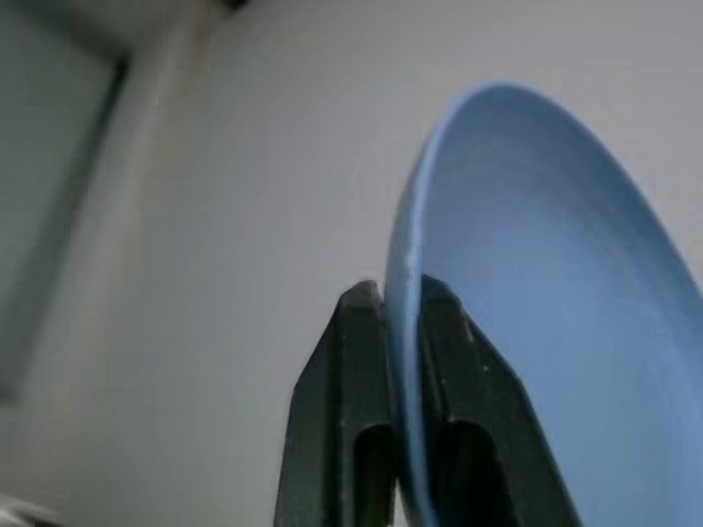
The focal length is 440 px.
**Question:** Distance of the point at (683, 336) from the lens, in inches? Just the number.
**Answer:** 7.2

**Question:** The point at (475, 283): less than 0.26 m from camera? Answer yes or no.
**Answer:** Yes

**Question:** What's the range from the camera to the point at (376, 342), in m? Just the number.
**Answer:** 0.070

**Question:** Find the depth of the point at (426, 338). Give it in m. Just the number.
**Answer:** 0.071

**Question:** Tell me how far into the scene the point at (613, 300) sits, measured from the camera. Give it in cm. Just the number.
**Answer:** 17.5

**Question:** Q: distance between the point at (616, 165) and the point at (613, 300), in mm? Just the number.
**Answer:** 56

